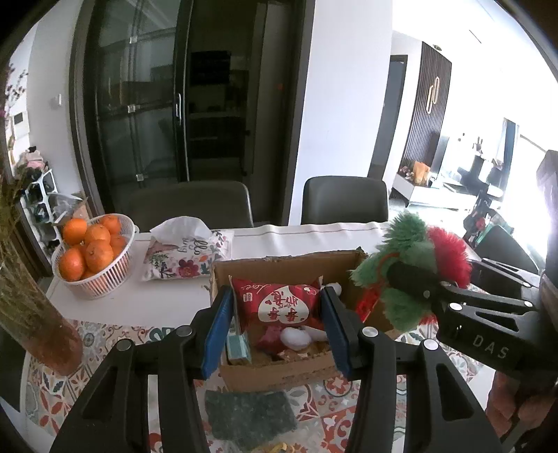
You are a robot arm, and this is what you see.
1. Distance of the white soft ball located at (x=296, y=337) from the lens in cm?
It's 27.6 cm away.
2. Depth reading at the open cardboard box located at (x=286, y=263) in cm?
I'd estimate 29.7 cm.
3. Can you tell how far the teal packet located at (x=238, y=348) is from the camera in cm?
It's 26.1 cm away.
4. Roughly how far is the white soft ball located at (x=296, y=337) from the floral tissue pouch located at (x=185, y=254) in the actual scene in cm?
It comes to 27.2 cm.
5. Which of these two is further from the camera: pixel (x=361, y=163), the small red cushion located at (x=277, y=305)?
Pixel (x=361, y=163) is the farther one.
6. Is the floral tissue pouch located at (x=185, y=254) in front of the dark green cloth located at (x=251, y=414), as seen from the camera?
nope
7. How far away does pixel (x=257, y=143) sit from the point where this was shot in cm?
Depth: 143.6 cm.
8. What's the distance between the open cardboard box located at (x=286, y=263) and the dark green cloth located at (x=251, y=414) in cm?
My estimate is 22.5 cm.
